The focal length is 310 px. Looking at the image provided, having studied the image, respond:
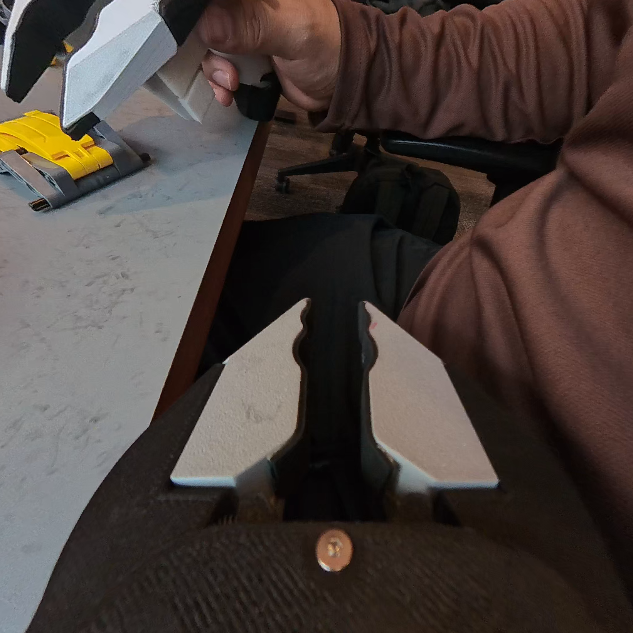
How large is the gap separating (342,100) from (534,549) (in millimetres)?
281

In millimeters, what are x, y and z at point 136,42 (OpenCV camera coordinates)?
(-75, -116, 145)

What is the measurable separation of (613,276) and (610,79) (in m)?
0.21

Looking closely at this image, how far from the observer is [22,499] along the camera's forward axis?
101 mm

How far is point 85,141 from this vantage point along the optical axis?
0.18 meters

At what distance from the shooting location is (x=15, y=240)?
161mm

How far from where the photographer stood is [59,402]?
0.12 metres

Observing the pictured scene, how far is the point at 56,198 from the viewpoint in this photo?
0.568ft

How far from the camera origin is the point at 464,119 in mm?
256

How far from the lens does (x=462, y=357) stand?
16.3 centimetres

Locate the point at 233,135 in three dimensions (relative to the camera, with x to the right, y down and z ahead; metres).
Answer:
(-0.059, -0.132, 0.242)

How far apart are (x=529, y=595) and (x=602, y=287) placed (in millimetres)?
120

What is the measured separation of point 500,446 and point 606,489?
6.2 cm

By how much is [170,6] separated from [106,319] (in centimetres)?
13.4

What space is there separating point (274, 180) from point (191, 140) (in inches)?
48.32

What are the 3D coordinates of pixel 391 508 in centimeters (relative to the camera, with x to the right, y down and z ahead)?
(1.9, 4.7, 7.3)

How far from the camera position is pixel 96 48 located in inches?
5.66

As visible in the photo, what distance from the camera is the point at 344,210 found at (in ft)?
2.66
